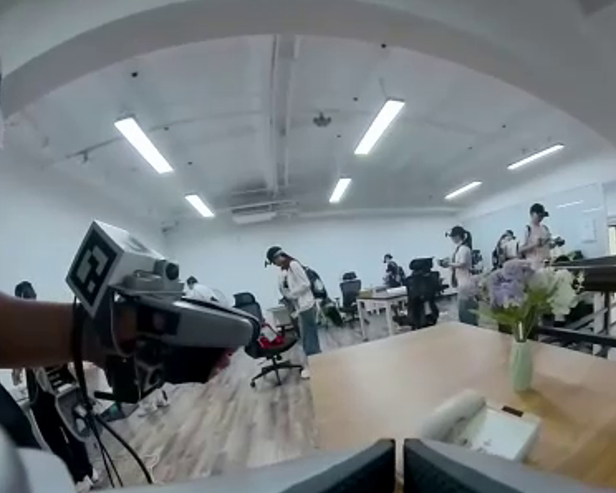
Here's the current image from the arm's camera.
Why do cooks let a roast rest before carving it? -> Resting helps the meat hold on to its juices when it is cut.
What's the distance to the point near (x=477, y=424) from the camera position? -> approx. 0.8 ft
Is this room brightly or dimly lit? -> Brightly lit
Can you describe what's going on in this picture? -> Several people wearing headgear stand around a bright office with desks and chairs, while an arm with a gripper-like device reaches in from the left near a wooden table with flowers.
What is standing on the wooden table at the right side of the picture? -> A vase of flowers
